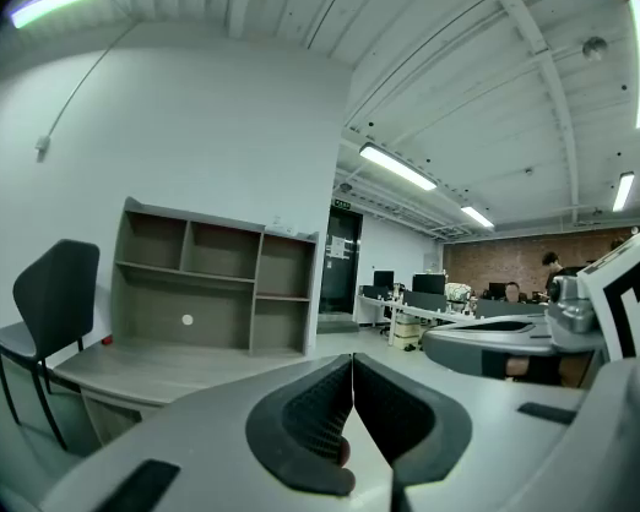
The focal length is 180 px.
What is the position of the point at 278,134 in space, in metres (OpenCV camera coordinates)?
(-0.249, -0.692, 0.960)

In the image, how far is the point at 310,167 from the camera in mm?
1022

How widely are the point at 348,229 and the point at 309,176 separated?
322.4 cm

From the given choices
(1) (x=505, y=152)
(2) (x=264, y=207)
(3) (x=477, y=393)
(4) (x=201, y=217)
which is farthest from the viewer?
(1) (x=505, y=152)

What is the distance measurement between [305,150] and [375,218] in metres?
3.60

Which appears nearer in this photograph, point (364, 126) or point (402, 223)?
point (364, 126)

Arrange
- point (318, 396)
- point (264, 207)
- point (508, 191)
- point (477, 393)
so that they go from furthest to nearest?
point (508, 191), point (477, 393), point (264, 207), point (318, 396)

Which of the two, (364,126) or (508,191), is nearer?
(364,126)

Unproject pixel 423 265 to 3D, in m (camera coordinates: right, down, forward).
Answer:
(2.925, 0.249, 4.746)

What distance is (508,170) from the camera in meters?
1.74

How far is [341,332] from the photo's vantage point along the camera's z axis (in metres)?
3.50

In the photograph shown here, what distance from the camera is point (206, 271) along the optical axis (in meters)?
0.81

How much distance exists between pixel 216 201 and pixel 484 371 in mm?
1025

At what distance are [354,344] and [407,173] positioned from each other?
2718mm

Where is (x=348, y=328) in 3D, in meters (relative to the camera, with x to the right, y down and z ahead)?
(0.560, 1.483, 3.560)

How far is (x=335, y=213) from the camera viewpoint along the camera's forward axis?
406.6 centimetres

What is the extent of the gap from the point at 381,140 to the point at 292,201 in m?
1.86

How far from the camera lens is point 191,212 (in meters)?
0.77

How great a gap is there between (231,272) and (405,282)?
4523mm

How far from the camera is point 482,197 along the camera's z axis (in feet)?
8.69

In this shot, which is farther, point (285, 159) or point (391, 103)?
point (391, 103)

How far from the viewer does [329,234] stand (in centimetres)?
400.8

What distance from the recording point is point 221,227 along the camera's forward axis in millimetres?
790
